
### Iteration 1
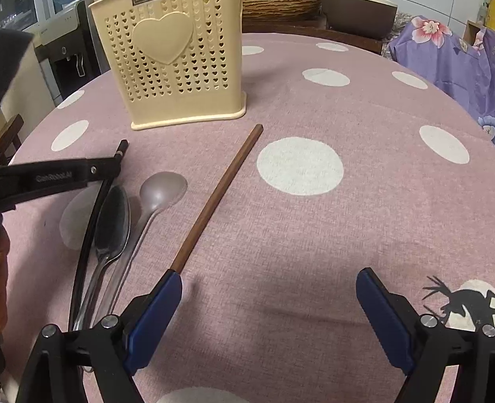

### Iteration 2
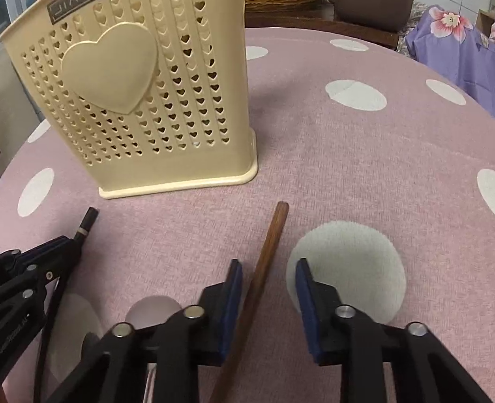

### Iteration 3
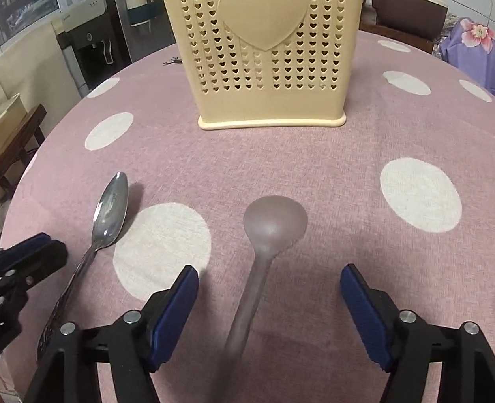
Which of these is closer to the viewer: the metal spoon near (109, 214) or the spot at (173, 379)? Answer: Looks like the spot at (173, 379).
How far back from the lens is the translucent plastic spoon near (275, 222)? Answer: Roughly 14cm.
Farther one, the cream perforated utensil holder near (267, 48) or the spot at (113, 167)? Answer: The spot at (113, 167) is deeper.
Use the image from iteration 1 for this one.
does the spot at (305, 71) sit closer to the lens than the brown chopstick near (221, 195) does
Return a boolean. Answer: False
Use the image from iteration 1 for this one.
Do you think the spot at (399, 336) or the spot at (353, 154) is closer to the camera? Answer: I'd say the spot at (399, 336).
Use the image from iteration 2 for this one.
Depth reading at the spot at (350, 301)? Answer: Estimated at 11cm.
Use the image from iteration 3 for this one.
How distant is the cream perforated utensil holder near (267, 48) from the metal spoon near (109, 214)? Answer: Roughly 16cm.
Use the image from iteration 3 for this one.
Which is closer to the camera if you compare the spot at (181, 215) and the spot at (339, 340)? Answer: The spot at (339, 340) is nearer.
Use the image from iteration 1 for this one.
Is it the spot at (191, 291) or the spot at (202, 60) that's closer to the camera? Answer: That would be the spot at (191, 291).
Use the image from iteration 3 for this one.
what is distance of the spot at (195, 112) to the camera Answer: It's roughly 23cm from the lens.
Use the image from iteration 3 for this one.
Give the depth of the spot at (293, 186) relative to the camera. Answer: 16cm or so.
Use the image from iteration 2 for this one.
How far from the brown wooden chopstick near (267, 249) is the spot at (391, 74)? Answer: Close to 31cm.
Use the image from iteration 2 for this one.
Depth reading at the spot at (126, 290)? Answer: The spot at (126, 290) sits about 13cm away.
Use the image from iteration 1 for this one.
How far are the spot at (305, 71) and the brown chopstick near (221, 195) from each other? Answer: Roughly 27cm.
